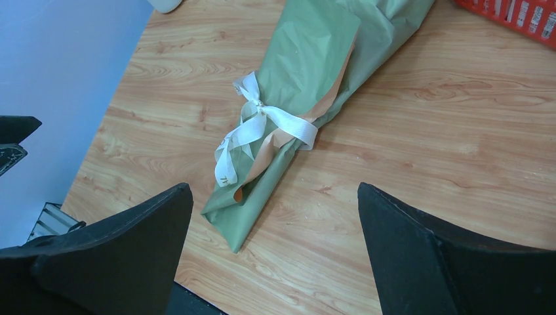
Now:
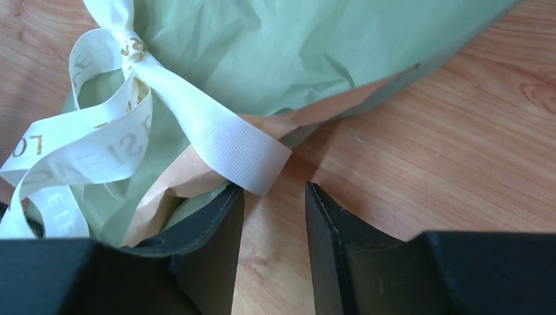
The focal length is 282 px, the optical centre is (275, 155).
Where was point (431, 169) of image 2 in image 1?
[388, 132]
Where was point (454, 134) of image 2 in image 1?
[394, 117]
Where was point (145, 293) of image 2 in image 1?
on the gripper
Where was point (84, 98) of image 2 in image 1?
hidden
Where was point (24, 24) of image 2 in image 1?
[205, 124]
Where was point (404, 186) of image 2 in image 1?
[379, 142]
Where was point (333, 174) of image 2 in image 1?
[350, 145]
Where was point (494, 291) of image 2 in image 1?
on the gripper
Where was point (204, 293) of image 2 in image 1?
on the gripper
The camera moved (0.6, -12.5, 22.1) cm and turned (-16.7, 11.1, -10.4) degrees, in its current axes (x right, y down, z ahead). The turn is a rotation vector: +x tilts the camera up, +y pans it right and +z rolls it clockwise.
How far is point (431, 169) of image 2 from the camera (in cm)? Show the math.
In image 1: (388, 132)
Lens distortion: small
Without the rotation = (388, 132) rotated by (16.7, -11.1, 10.4) degrees = (343, 66)
Parallax in y = 66 - 169 = -103 px
Pixels from centre = 66 - 155 = -89 px
Depth = (focal length × move down - pixels from centre × move ahead) / parallax = (282 × (-12.5) - (-89) × 22.1) / (-103) = (-3525 - (-1966.9)) / (-103) = -1558.1 / (-103) = 15.1 cm
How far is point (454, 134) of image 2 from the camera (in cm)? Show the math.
In image 1: (394, 117)
Lens distortion: small
Without the rotation = (394, 117) rotated by (16.7, -11.1, 10.4) degrees = (352, 51)
Parallax in x = 352 - 454 = -102 px
Pixels from centre = 352 - 275 = 77 px
Depth = (focal length × move right - pixels from centre × move ahead) / parallax = (282 × 0.6 - 77 × 22.1) / (-102) = (169.2 - 1701.7) / (-102) = -1532.5 / (-102) = 15.0 cm
